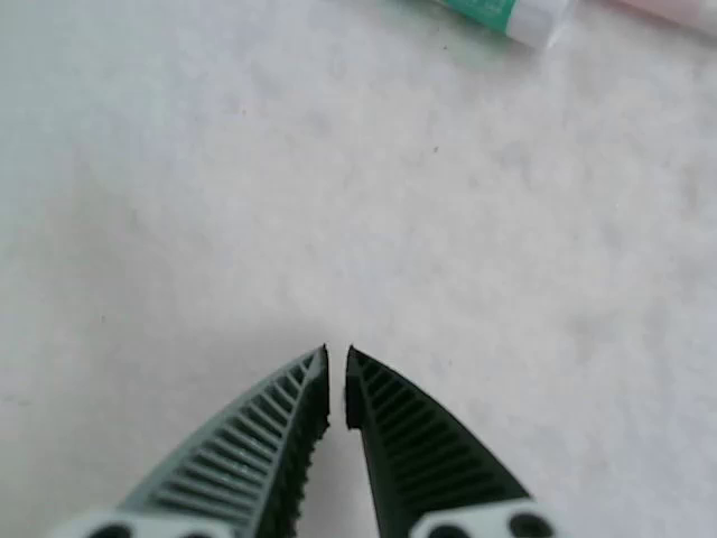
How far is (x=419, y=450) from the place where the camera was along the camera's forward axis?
0.09m

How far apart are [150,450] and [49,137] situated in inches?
5.17

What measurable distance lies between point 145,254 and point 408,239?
0.318 ft

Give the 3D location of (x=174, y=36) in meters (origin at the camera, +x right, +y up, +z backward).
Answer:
(-0.074, 0.094, -0.204)

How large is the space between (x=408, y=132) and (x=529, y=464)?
11.6 cm

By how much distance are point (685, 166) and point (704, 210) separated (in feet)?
0.05

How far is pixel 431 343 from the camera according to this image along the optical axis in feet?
0.54

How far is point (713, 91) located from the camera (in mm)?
167

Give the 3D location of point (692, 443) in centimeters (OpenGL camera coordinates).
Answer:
(9.8, -5.1, -14.8)

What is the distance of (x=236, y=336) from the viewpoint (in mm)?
176

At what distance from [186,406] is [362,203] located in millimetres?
93

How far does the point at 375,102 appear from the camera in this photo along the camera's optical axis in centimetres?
18.4

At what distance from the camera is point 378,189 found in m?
0.18

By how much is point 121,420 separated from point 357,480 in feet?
0.28

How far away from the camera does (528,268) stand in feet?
0.54

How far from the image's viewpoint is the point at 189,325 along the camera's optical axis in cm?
18.0

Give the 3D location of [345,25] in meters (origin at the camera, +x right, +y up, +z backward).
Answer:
(-0.005, 0.092, -0.191)

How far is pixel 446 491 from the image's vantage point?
3.33 inches
